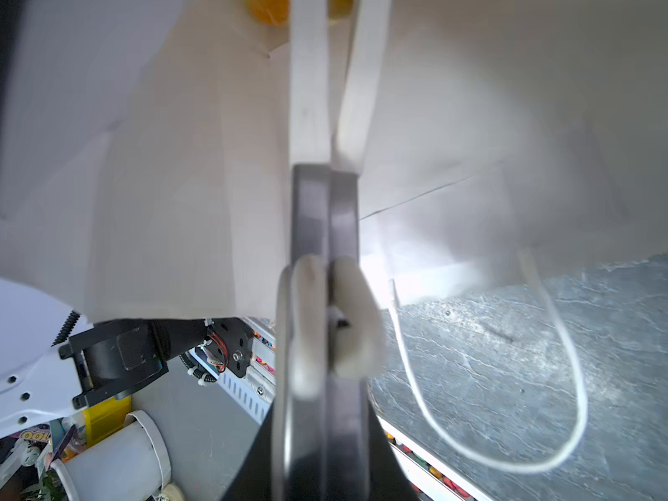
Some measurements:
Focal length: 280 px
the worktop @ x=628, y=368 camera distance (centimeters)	17.2
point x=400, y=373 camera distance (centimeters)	25.1
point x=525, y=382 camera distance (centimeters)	20.1
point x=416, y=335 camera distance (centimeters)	23.7
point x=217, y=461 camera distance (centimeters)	45.3
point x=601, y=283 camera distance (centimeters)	17.1
